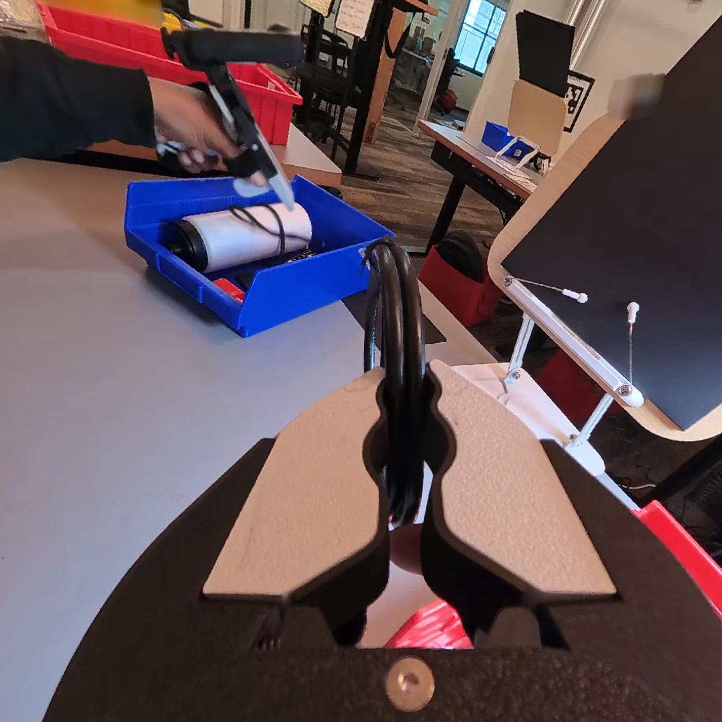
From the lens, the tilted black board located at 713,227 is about 0.359 m away.
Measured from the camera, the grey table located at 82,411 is 0.399 m away.
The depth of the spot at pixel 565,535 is 0.065 m.
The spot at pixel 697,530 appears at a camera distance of 1.437 m.
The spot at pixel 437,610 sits 0.228 m from the camera.
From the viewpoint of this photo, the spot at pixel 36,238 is 0.581 m away.
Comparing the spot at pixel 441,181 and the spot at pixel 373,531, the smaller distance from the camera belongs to the spot at pixel 373,531.
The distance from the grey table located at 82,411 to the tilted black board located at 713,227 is 0.607 m.
